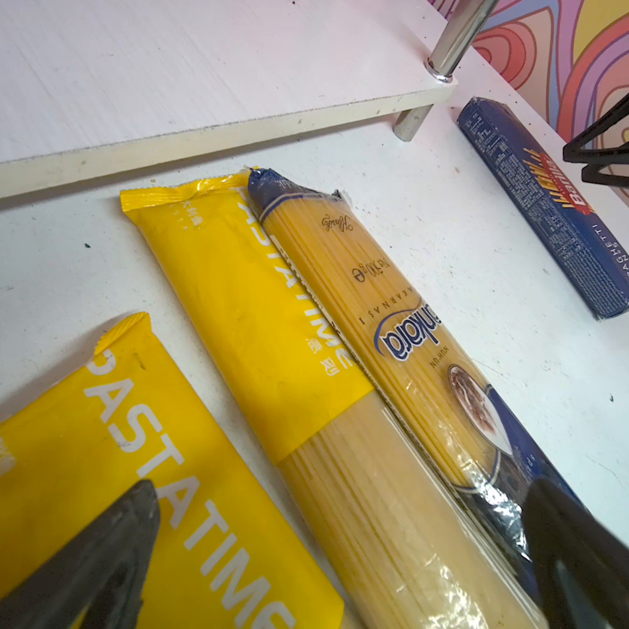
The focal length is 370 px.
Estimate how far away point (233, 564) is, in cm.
13.7
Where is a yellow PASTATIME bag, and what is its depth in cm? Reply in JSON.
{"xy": [421, 572], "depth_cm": 15.5}
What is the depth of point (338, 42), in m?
0.285
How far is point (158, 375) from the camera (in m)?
0.159
